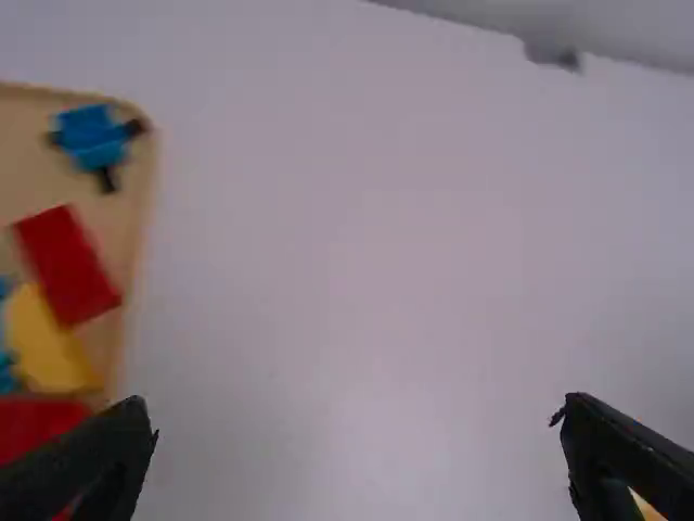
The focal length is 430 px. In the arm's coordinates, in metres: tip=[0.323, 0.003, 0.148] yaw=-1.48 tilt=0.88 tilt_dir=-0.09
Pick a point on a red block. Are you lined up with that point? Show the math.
Red block: at (68, 264)
Where the gripper would land if lowered straight down: (295, 436)
Error right in the image ~ -0.135 m
Error up in the image ~ 0.091 m
Image right, in the arm's axes = (cos(yaw), sin(yaw)) = (cos(-1.48), sin(-1.48)) = (0.091, -0.996)
Image up, in the arm's axes = (-sin(yaw), cos(yaw)) = (0.996, 0.091)
Move = error right * image right + error up * image up = -0.135 * (0.091, -0.996) + 0.091 * (0.996, 0.091) = (0.078, 0.143) m
Target = tip + move = (0.323, 0.003) + (0.078, 0.143) = (0.401, 0.146) m
Length of the move = sqrt(0.078**2 + 0.143**2) = 0.163 m
Lined up (within 0.02 m)? 0.163 >= 0.02, so no
